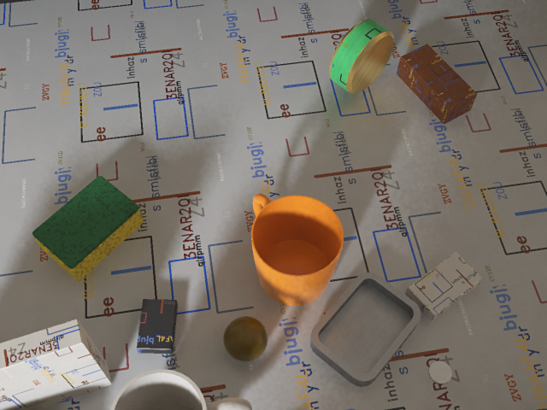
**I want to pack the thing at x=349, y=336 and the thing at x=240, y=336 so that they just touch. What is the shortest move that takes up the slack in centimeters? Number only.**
4

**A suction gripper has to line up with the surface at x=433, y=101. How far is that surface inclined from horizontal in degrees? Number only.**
90

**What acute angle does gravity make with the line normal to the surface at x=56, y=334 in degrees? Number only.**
0

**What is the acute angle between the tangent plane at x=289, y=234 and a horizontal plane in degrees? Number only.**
84

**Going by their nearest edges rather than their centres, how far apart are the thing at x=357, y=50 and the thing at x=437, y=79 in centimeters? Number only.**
1

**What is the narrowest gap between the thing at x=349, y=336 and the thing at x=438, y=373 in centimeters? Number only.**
3

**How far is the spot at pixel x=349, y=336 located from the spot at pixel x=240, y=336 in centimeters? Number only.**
11

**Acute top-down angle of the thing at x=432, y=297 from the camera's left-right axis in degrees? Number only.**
37

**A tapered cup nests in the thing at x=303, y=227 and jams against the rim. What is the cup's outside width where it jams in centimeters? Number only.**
8

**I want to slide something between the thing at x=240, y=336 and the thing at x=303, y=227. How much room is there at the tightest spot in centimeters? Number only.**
3

